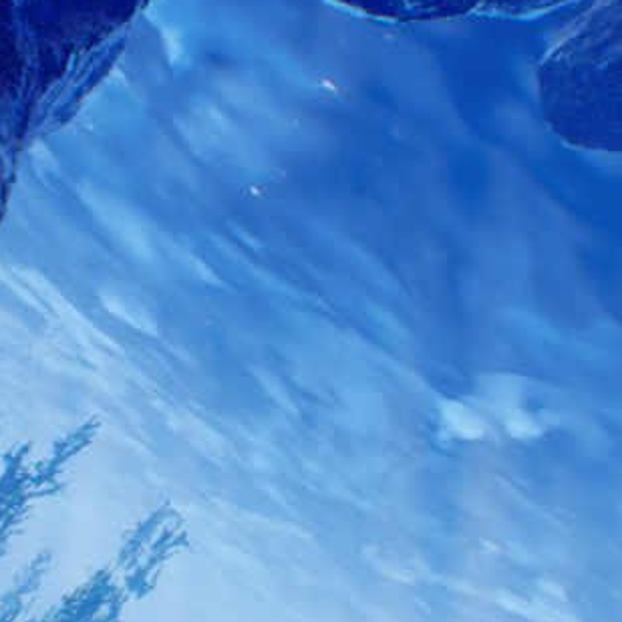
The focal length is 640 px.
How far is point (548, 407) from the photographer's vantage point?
44.8 ft

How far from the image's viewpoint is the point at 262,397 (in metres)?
19.0

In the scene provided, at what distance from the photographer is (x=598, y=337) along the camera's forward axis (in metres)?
11.8

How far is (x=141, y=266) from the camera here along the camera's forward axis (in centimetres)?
1665

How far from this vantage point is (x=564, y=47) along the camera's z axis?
7.33 meters

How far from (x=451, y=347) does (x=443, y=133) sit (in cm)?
471

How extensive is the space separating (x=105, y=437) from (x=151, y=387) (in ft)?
31.3

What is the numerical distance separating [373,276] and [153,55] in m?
5.55

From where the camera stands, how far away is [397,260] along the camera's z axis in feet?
41.1

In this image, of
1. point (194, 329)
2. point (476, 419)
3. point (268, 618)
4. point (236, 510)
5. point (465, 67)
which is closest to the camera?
point (465, 67)

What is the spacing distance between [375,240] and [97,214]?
287 inches

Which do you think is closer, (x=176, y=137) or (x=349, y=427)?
(x=176, y=137)

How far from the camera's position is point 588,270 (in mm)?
10955

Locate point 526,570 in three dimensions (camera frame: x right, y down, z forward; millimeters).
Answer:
(6186, 7759, 19412)

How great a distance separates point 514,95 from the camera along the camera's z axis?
9.51m

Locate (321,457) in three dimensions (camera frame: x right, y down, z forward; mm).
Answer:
(219, 4713, 20217)

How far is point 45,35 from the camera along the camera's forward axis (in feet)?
15.2

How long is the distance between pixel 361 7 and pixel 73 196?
11.3 metres

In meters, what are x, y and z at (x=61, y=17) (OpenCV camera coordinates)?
(-1.81, -2.04, 4.74)

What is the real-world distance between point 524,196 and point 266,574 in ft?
99.9

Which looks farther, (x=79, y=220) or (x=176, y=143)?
(x=79, y=220)

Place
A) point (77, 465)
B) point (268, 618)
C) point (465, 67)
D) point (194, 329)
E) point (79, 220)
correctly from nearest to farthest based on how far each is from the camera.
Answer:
point (465, 67) < point (79, 220) < point (194, 329) < point (77, 465) < point (268, 618)

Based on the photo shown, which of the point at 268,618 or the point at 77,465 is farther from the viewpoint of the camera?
the point at 268,618
